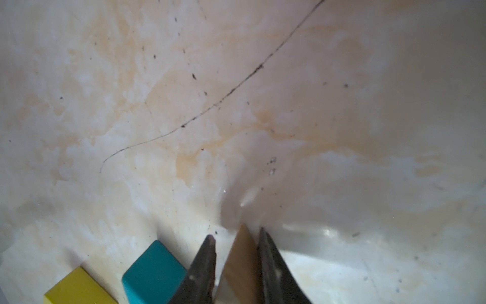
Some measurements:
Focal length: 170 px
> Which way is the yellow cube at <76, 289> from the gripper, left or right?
Left.
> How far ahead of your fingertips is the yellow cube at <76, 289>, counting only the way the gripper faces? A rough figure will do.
Approx. 3 centimetres.
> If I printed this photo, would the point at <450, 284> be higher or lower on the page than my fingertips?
Lower.
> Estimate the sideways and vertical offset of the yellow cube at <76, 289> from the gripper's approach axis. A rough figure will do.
Left 16 centimetres, then down 11 centimetres.
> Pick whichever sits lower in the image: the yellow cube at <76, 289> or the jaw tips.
The yellow cube at <76, 289>.
